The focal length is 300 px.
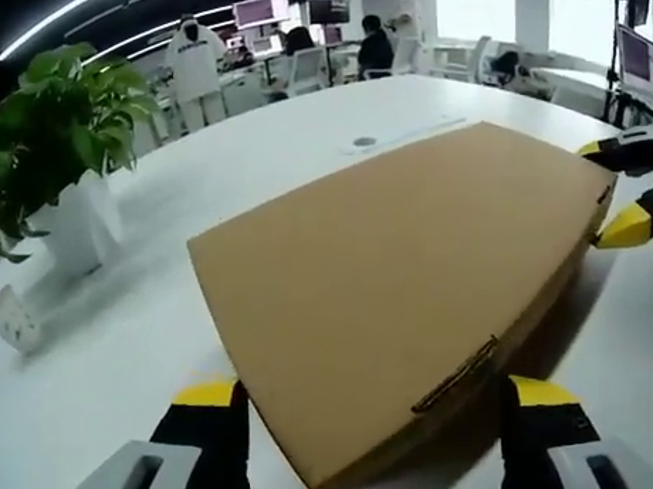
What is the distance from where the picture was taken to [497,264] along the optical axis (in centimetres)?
12.2

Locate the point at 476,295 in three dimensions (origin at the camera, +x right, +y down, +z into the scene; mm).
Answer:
(62, 21, 112)

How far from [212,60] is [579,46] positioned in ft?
15.664

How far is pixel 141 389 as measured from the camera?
0.195 m

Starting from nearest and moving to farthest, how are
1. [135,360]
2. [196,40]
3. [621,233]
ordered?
1. [621,233]
2. [135,360]
3. [196,40]

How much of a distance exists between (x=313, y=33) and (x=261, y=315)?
4079 millimetres

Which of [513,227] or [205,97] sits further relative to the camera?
[205,97]

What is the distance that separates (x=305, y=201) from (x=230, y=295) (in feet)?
0.247

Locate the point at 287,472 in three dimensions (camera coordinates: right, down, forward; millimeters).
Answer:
(-29, 134, 139)

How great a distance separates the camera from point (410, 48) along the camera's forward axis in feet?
8.667

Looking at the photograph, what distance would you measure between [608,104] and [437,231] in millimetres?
1916

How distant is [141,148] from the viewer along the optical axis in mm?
2448

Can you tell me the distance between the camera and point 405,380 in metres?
0.092

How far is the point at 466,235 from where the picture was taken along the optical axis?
0.138 metres

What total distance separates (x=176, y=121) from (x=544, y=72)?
3.203m

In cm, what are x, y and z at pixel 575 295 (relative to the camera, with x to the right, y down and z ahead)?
(20.7, 4.3, 18.6)

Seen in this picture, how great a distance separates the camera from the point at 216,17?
4.611 meters

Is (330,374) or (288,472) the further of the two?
(288,472)

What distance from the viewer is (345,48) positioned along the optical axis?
339.1cm

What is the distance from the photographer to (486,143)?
0.212 metres

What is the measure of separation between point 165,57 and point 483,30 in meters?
4.728

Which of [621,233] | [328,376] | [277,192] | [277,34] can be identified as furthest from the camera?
[277,34]

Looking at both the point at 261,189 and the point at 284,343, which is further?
the point at 261,189
